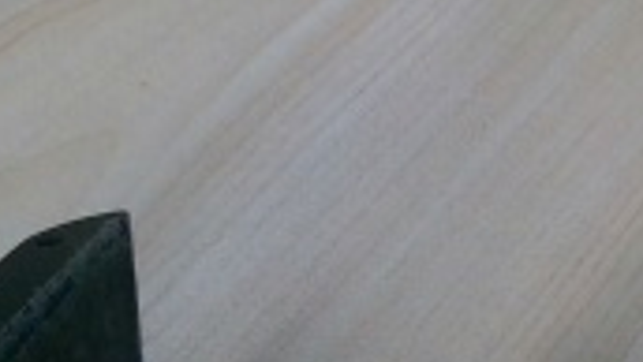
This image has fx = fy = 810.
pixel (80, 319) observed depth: 8 centimeters
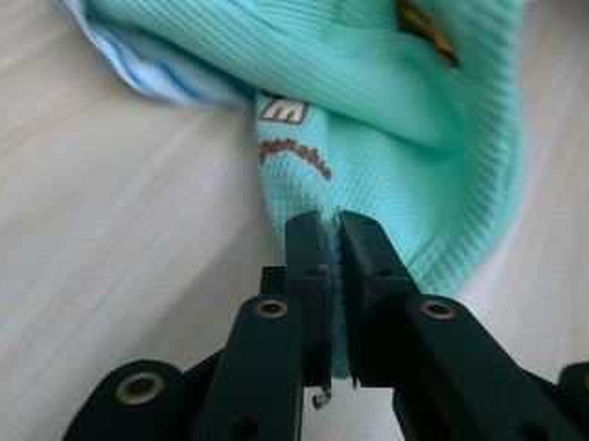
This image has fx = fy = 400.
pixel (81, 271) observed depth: 12 centimeters
